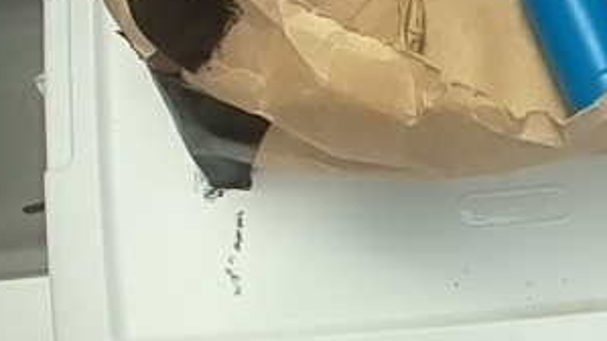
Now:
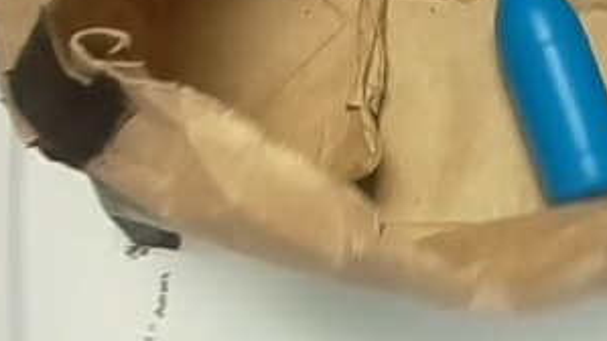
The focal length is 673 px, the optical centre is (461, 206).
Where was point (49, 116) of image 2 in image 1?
[166, 31]
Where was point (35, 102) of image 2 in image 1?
[153, 22]
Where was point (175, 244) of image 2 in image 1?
[248, 184]
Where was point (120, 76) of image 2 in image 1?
out of view
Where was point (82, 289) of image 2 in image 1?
[167, 229]
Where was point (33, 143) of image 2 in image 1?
[150, 57]
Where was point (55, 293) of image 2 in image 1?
[144, 235]
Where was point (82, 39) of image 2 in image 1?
out of view
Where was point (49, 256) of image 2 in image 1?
[136, 203]
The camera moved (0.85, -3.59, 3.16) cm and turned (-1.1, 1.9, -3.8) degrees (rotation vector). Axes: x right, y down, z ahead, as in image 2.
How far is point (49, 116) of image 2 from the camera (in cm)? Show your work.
Match in image 1: (166, 31)
Lens distortion: too large to triangulate
Depth by eye ≈ 13.9 cm
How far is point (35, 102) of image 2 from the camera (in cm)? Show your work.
Match in image 1: (153, 22)
Lens distortion: too large to triangulate
Depth by eye ≈ 13.9 cm
